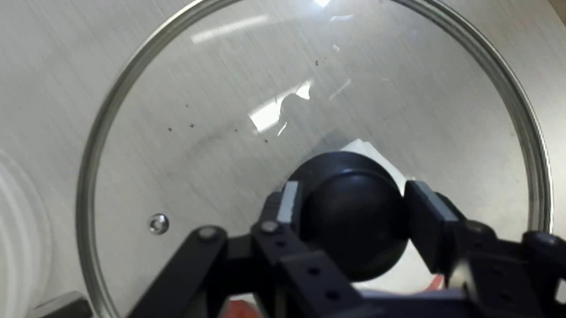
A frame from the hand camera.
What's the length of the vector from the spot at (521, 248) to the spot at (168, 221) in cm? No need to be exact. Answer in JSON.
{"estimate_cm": 32}
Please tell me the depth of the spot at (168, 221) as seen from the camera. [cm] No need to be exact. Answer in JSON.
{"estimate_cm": 38}
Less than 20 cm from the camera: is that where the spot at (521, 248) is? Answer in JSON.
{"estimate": true}
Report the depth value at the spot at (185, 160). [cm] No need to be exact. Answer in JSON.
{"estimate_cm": 37}
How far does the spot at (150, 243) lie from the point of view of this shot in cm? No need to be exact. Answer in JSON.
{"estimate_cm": 38}
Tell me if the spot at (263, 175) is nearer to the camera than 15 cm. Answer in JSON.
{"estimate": false}
